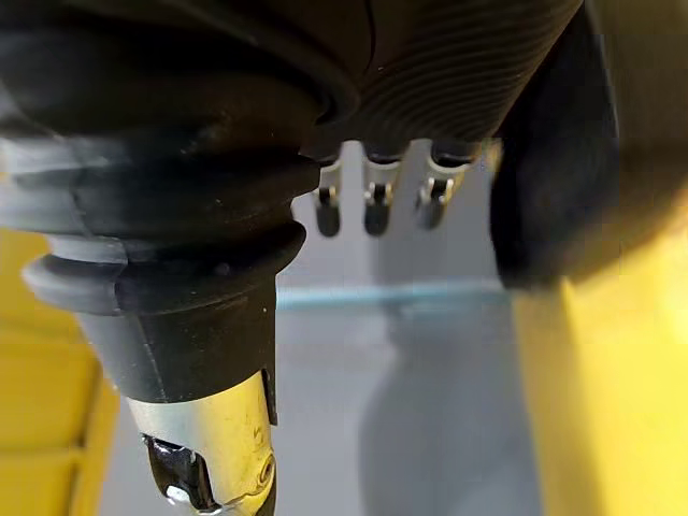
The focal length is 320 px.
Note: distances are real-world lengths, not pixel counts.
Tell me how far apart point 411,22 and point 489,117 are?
0.03 m

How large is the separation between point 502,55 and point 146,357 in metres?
0.09

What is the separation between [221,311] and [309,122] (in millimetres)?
41

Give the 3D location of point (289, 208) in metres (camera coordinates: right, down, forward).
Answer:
(-0.010, -0.014, 0.070)

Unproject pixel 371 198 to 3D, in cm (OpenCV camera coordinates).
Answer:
(1.9, -3.8, 17.1)

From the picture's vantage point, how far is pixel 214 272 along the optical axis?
5.6cm

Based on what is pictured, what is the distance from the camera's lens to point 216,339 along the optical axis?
0.216ft

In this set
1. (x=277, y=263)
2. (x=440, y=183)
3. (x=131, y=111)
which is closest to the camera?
(x=131, y=111)

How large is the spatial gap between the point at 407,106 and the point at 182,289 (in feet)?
0.20

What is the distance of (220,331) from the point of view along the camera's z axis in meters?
0.07

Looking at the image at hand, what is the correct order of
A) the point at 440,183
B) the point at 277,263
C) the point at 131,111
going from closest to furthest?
the point at 131,111
the point at 277,263
the point at 440,183

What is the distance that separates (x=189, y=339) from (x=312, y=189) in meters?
0.04

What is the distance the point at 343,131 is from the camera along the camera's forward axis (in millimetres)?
82

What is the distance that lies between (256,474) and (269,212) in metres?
0.07

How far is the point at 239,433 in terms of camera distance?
0.259ft

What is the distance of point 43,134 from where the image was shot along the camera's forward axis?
4.4 cm

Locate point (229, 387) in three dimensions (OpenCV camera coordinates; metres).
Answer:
(-0.024, 0.026, 0.073)

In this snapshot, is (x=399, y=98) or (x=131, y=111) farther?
(x=399, y=98)

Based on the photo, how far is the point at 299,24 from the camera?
45mm

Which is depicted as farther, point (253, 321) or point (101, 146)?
point (253, 321)

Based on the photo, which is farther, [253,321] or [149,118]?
[253,321]

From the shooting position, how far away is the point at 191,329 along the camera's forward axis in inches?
2.46

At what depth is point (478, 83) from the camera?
6.4cm
